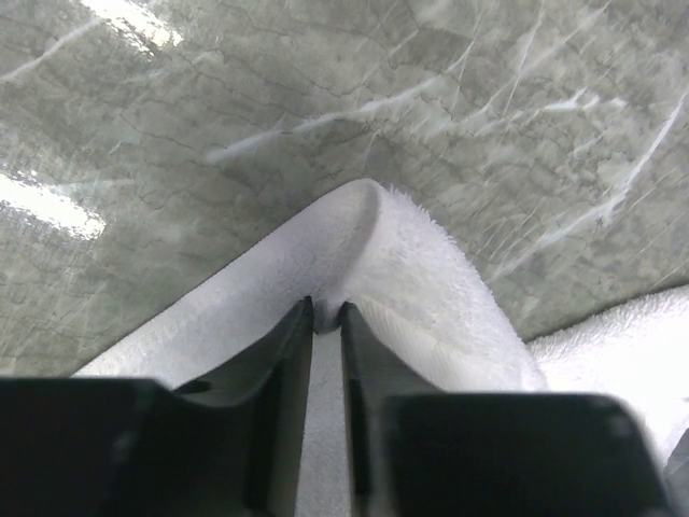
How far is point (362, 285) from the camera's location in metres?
0.151

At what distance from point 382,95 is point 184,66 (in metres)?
0.062

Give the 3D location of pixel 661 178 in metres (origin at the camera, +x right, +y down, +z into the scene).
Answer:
(0.151, -0.039, 0.197)

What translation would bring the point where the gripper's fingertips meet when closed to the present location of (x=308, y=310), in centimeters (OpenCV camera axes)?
(-0.6, -0.1, -0.5)

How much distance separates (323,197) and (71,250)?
80mm

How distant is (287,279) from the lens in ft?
0.476

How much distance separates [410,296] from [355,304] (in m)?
0.021

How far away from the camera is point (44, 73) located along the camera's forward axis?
0.109 metres

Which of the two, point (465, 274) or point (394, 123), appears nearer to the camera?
point (394, 123)

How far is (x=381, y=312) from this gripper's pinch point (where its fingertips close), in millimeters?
21

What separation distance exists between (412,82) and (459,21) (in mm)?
25

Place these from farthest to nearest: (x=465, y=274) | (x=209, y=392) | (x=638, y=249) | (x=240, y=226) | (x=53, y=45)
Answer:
(x=638, y=249)
(x=465, y=274)
(x=240, y=226)
(x=53, y=45)
(x=209, y=392)

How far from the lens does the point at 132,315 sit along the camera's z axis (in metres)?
0.139

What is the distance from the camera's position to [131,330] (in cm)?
14.1

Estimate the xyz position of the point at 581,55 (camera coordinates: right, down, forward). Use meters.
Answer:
(0.091, -0.079, 0.159)

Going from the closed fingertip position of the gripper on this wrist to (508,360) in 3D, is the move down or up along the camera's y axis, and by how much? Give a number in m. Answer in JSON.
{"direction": "down", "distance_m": 0.024}

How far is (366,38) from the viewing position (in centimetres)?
13.2

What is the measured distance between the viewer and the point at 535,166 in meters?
0.171

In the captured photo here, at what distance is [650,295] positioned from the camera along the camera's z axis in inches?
8.90

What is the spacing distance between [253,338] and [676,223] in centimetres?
22.3

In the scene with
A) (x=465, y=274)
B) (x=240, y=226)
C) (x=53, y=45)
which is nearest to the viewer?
(x=53, y=45)

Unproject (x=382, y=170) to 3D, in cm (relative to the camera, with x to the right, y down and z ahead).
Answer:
(1.4, -3.2, 15.0)

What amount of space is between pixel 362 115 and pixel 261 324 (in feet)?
0.261

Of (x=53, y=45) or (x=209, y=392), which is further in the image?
(x=53, y=45)

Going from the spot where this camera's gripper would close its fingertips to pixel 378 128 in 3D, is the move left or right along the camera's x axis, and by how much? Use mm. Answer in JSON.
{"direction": "right", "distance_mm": 18}

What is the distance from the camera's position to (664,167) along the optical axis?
0.195 metres
